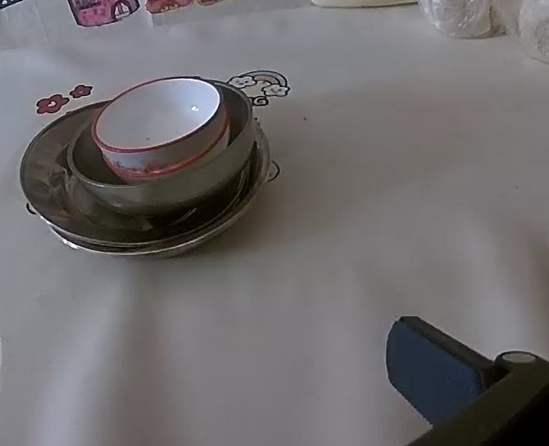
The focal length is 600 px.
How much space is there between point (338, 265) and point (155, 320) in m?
0.12

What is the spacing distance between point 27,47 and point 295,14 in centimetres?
30.8

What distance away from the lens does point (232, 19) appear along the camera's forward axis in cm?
62.8

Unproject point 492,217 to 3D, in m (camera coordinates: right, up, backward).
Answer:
(0.153, 0.001, -0.403)

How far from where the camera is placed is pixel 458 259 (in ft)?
1.25

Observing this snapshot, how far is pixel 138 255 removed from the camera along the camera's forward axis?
376 millimetres

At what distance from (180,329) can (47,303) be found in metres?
0.10

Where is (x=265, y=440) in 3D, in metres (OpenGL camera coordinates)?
(-0.002, -0.117, -0.310)

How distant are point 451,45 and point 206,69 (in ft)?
0.80

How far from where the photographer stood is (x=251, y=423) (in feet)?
1.04

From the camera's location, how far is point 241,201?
0.40 meters

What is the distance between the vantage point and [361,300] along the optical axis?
0.37m

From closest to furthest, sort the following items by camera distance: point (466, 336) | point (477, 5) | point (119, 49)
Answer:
point (466, 336)
point (477, 5)
point (119, 49)

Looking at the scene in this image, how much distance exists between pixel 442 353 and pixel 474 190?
337mm

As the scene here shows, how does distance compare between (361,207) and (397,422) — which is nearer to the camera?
(397,422)

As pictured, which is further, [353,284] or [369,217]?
[369,217]

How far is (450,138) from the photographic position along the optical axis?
46.4 cm

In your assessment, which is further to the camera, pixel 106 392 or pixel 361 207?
pixel 361 207

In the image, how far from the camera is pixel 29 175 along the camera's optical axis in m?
0.42

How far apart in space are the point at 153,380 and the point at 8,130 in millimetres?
310

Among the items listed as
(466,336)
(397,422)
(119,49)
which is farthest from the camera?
(119,49)

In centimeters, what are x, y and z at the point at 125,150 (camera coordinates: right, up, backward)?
(-9.1, 4.4, -36.1)

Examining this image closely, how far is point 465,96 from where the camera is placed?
1.647 ft
